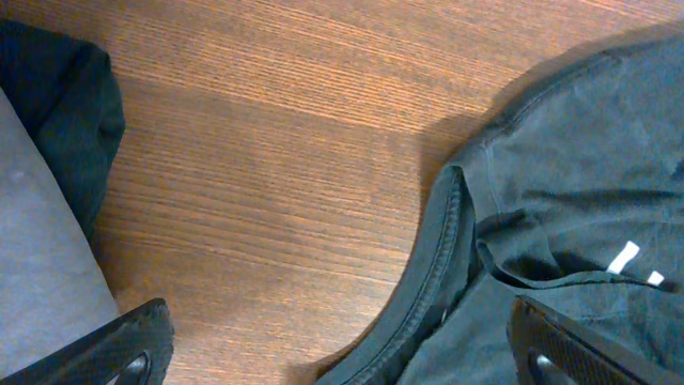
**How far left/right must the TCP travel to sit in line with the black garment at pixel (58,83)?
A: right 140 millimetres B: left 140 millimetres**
B

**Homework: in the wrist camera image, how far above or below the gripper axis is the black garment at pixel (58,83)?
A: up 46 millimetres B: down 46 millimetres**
A

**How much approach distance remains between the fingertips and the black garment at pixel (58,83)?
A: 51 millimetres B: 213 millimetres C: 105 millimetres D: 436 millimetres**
C

